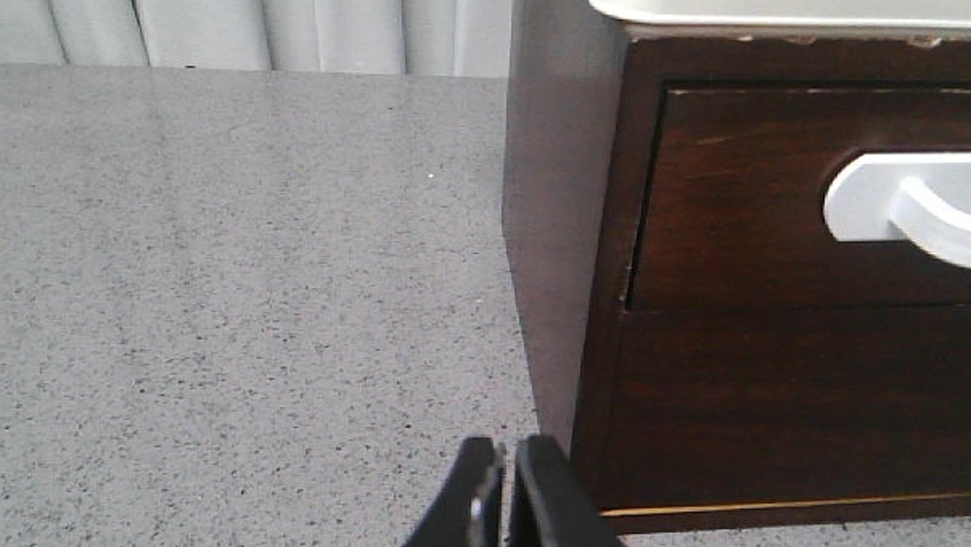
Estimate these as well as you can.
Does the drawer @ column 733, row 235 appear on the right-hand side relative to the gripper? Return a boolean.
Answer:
True
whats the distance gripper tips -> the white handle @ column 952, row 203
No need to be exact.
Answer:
Approx. 19cm
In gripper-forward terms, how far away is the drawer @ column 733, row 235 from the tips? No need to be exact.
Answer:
Approx. 14cm
